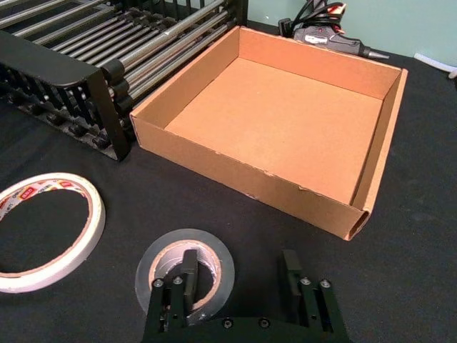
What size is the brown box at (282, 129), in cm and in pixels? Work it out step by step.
True span ≈ 20.2 cm
Opposite edges: (151, 94), (386, 157)
Span in pixels = √((386 − 151)² + (157 − 94)²) = 243 px
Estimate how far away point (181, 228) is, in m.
0.21
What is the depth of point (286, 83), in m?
0.34
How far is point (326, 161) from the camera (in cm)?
25.7
